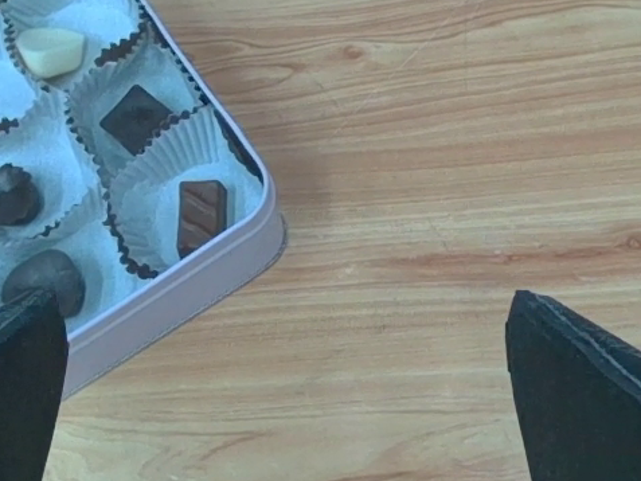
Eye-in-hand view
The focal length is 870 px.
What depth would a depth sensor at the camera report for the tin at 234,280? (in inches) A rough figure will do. 15 inches
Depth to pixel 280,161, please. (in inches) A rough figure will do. 16 inches
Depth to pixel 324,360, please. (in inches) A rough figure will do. 15 inches
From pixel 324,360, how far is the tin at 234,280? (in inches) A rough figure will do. 2 inches
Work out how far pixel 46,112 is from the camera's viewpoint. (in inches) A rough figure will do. 16 inches
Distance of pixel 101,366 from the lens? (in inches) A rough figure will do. 15 inches
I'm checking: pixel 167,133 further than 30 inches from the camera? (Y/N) N
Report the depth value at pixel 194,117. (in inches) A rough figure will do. 15 inches
